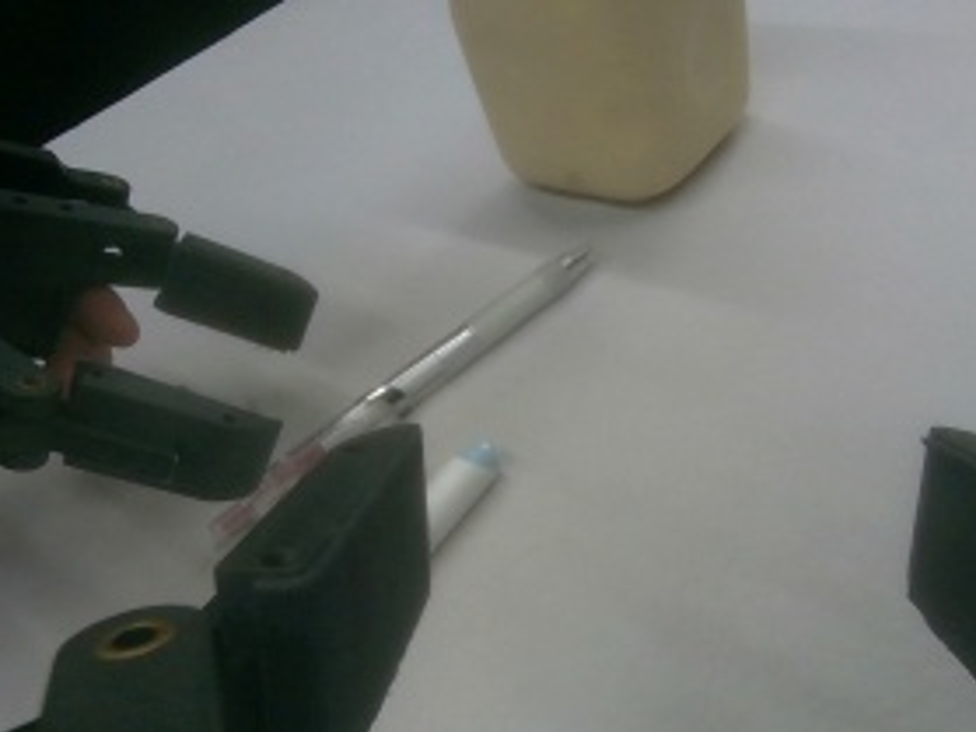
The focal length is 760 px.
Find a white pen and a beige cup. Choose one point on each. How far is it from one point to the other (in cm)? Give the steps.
White pen: pixel (397, 394), depth ≈ 23.7 cm
Beige cup: pixel (610, 78), depth ≈ 24.2 cm
Offset in the image plane ≈ 12.1 cm
Depth offset = 24.2 - 23.7 = 0.5 cm
Straight-line distance = sqrt(offset in the image plane^2 + depth offset^2) = sqrt(12.1^2 + 0.5^2) = 12.1 cm
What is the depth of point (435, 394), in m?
0.241
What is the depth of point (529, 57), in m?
0.251
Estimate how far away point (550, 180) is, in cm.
29.5
